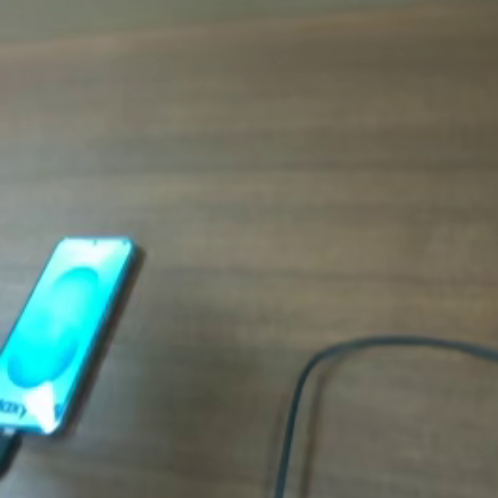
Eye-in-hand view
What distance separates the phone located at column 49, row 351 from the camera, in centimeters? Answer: Maybe 40.5 centimeters.
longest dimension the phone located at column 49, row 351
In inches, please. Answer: Roughly 5.6 inches.
